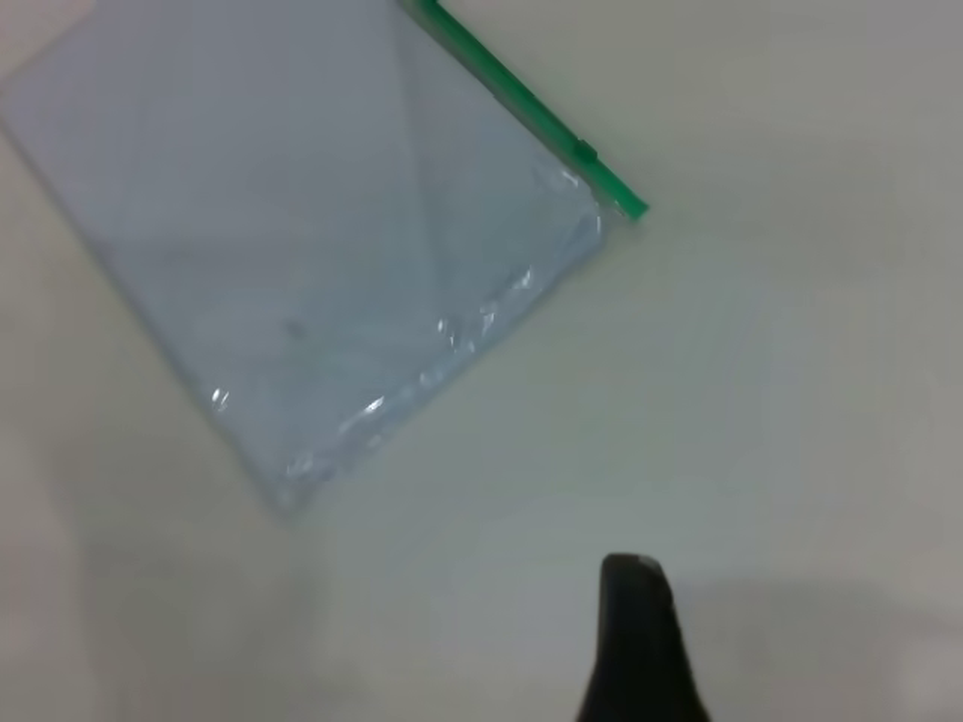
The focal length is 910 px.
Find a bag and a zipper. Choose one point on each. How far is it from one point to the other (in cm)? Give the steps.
Bag: at (301, 226), depth ≈ 45.4 cm
Zipper: at (519, 98), depth ≈ 45.1 cm
Difference across the image ≈ 12.4 cm
Depth difference = 45.4 - 45.1 = 0.3 cm
Straight-line distance = sqrt(difference across the image^2 + depth difference^2) = sqrt(12.4^2 + 0.3^2) = 12.4 cm
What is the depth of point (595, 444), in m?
0.404
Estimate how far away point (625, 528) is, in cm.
39.4
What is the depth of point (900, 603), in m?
0.374
